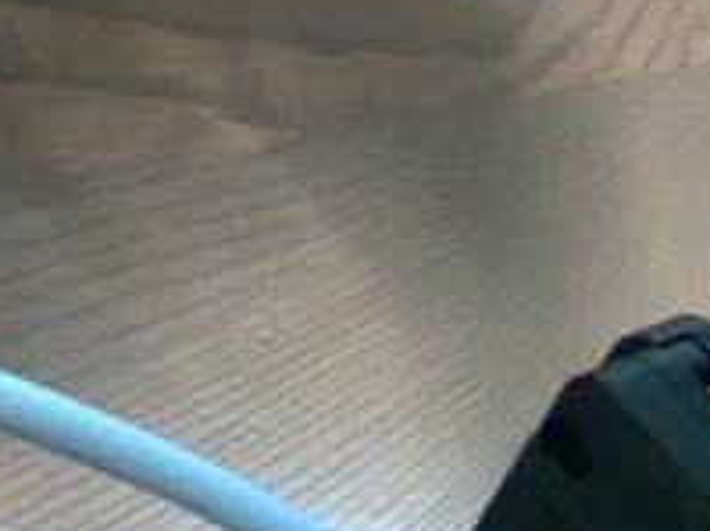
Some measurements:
Check: point column 462, row 390 nearer than 80 cm to camera? (Y/N) Y
Depth order question: does point column 255, row 137 come after point column 90, row 529 going away from the camera? (Y/N) Y
Need depth of point column 226, row 179 from the camera. [centimetres] 27.6
Give me the range from the camera to point column 658, row 204. [centimetres] 56.8
What's the depth of point column 308, row 397 in this frame in centimetres? 30.5
